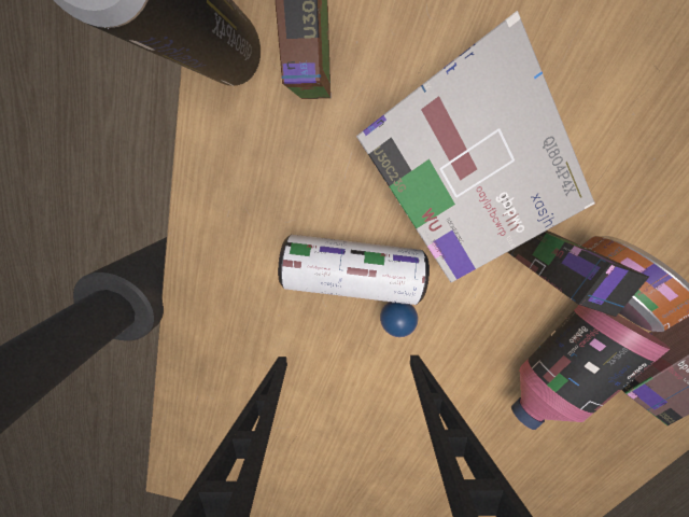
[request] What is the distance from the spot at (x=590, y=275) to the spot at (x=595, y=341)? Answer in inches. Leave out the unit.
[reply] 4.4
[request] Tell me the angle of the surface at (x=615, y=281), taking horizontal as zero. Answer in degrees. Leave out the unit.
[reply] 0
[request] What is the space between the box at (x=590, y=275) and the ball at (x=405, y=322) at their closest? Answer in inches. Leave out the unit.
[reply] 4.2
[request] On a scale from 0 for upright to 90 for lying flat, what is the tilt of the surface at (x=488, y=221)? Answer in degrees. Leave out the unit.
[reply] 90
